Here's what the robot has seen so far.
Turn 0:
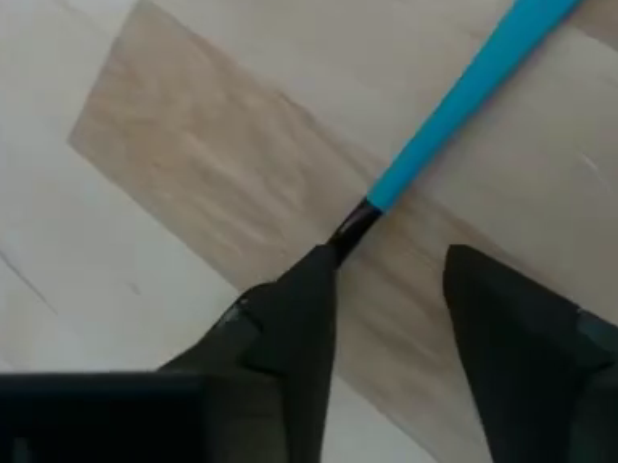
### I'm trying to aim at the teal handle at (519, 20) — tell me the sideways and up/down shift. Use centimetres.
2.1 cm right / 5.0 cm up

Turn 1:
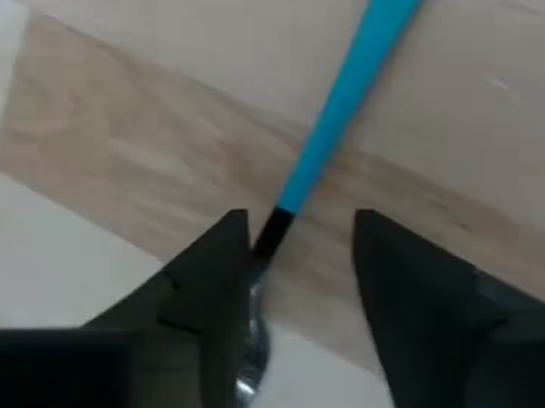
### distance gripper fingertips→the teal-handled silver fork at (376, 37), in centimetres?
4.6 cm

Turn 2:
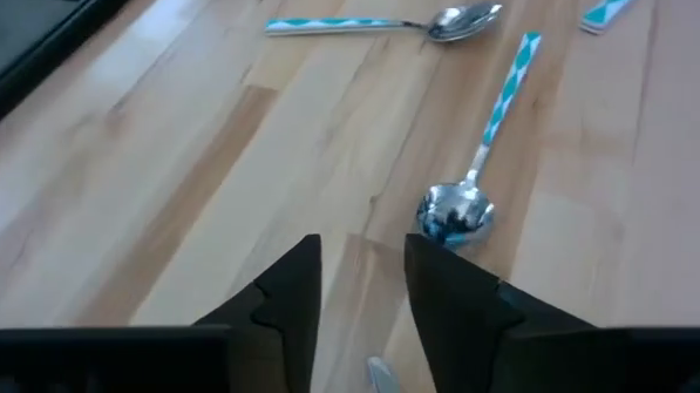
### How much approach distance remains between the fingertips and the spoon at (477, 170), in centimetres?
11.0 cm

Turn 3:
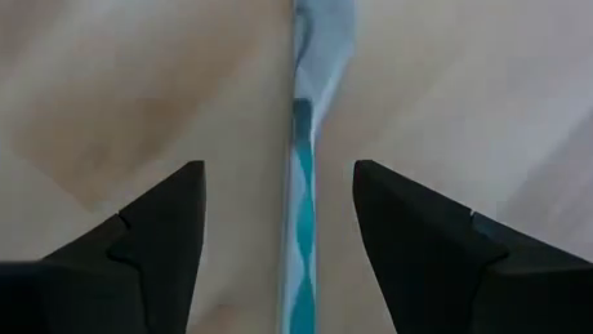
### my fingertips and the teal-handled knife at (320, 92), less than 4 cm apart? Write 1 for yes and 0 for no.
1

